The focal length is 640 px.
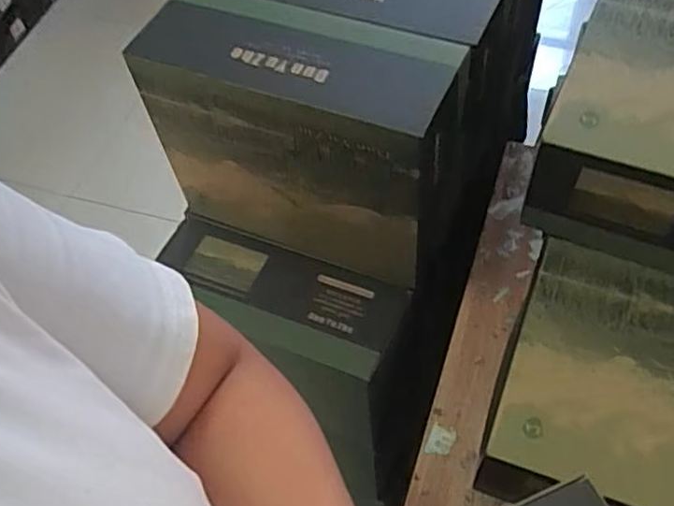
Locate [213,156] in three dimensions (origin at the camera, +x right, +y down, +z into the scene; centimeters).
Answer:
(-14.2, -10.9, 74.8)

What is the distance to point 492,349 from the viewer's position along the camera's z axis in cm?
74.5

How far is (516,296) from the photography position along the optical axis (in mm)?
793

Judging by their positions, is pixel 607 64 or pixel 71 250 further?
pixel 607 64

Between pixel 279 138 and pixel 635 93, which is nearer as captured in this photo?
pixel 635 93

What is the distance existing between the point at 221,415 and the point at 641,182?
0.438m

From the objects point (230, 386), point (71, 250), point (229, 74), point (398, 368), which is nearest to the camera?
point (71, 250)

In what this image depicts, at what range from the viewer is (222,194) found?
803 mm

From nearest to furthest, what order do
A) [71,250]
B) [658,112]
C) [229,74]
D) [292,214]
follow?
[71,250], [658,112], [229,74], [292,214]

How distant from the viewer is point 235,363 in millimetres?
362

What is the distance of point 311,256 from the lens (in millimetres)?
816

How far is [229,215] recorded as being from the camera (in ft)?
2.734

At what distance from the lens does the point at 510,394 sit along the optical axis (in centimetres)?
58.1

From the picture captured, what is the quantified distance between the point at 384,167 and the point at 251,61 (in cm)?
17.3

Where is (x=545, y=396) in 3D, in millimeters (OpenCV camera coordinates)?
(194, 133, 576)

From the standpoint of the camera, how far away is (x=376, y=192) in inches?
26.07

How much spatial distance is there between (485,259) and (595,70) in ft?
0.948

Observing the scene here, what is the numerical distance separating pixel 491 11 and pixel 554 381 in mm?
379

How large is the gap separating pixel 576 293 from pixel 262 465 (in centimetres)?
42.7

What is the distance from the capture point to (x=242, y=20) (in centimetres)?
69.6

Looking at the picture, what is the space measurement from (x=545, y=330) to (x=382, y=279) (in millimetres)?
222

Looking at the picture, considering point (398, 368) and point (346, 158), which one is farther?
point (398, 368)

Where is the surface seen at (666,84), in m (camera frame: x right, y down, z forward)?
(0.306, -0.155, 0.596)
